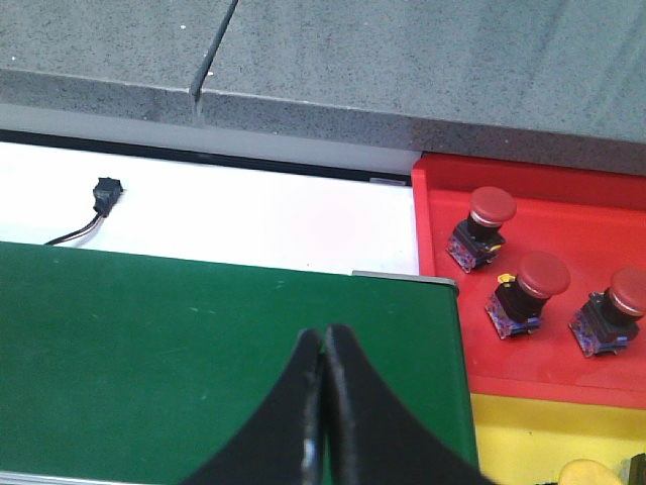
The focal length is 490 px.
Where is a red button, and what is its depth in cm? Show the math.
Position in the image: (543, 275)
Edge pixels: (517, 274), (569, 274)
Apparent size = 569 - 517 = 52 px
True size ~ 3.7 cm
Depth = focal length * true size / apparent size = 490 * 3.7 / 52 = 34.9 cm
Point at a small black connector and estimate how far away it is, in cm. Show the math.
Position in the image: (108, 189)
Edge pixels: (95, 210), (114, 178)
Apparent size = sqrt((114 - 95)**2 + (210 - 178)**2) = 37 px
True size ~ 3.7 cm
Depth = focal length * true size / apparent size = 490 * 3.7 / 37 = 49.0 cm
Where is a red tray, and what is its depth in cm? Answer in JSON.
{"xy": [583, 216], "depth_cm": 51.3}
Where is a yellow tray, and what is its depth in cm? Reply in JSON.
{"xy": [528, 437], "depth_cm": 36.0}
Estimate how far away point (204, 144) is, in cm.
52.3
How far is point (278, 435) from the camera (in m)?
0.07
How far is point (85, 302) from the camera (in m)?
0.33
